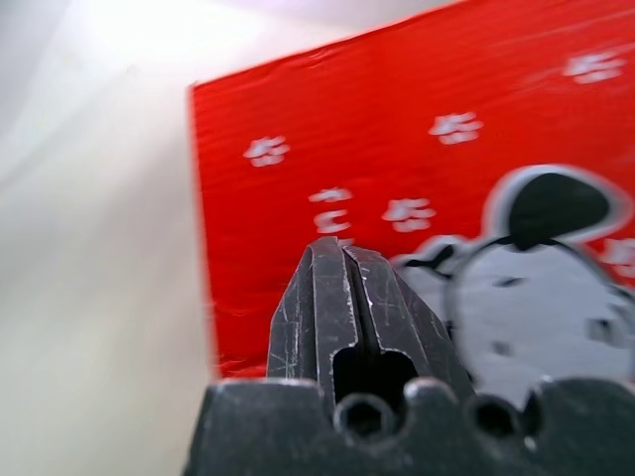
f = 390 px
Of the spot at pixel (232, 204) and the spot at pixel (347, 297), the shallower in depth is the spot at pixel (347, 297).
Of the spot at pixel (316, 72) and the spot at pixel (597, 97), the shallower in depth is the spot at pixel (597, 97).
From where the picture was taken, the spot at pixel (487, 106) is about 11.1 cm away.
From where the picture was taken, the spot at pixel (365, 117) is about 12.1 cm away.
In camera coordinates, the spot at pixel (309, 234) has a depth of 11.3 cm.
